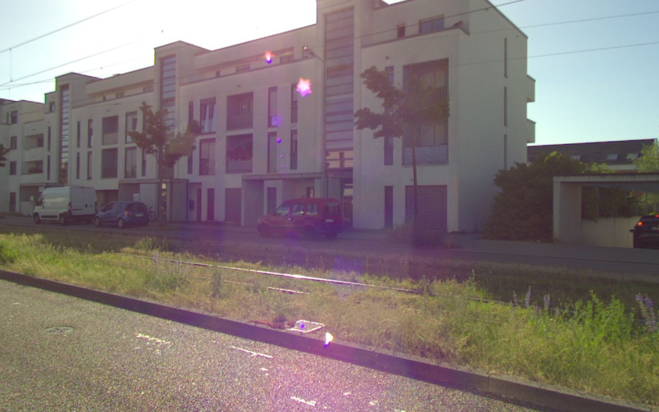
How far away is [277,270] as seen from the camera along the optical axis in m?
11.6

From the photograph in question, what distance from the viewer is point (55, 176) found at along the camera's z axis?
4827 centimetres

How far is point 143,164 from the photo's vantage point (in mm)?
40629

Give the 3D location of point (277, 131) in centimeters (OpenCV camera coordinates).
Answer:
(-328, -453, 3257)

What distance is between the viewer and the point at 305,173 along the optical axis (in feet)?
103

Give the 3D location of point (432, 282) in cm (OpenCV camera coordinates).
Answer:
(187, 136, 995)

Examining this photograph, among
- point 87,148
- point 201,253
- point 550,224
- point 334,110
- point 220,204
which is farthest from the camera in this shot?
point 87,148

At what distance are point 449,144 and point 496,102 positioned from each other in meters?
6.37

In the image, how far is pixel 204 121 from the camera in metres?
37.0

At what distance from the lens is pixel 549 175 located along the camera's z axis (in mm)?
25617

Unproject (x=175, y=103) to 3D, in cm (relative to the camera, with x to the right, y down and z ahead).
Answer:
(-1146, -743, 3801)

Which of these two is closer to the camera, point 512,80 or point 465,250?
point 465,250

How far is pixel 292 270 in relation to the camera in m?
11.6

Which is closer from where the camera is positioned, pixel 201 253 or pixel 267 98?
pixel 201 253

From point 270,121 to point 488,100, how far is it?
12.9m

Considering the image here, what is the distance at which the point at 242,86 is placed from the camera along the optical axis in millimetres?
34324

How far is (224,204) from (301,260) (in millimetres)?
22438

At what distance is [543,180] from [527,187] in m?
0.86

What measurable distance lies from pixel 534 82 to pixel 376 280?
3155 cm

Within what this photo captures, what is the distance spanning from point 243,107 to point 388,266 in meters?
26.0

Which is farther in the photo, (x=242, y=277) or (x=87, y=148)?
(x=87, y=148)

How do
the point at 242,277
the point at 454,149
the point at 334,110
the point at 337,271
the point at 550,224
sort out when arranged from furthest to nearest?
the point at 334,110 > the point at 454,149 > the point at 550,224 > the point at 337,271 > the point at 242,277

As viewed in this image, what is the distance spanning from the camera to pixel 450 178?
2636 centimetres
